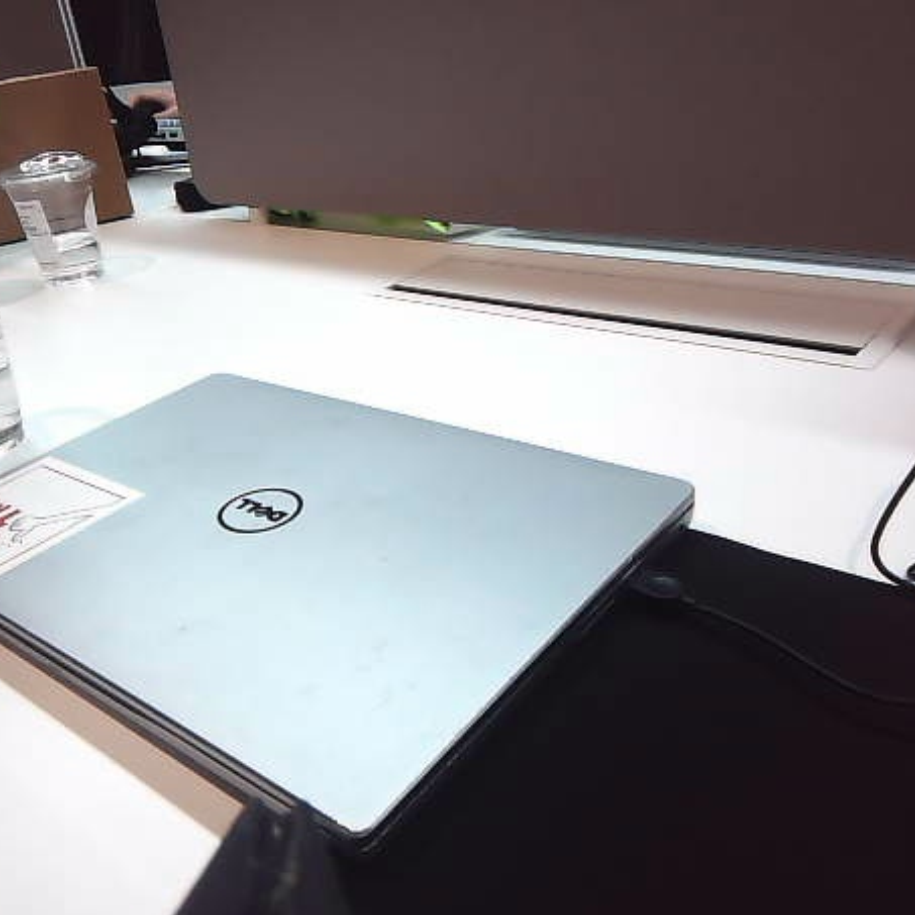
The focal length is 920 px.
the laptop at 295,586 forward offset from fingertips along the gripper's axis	9.0in
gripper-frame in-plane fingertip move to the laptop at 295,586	1.0in to the left and 5.8in down
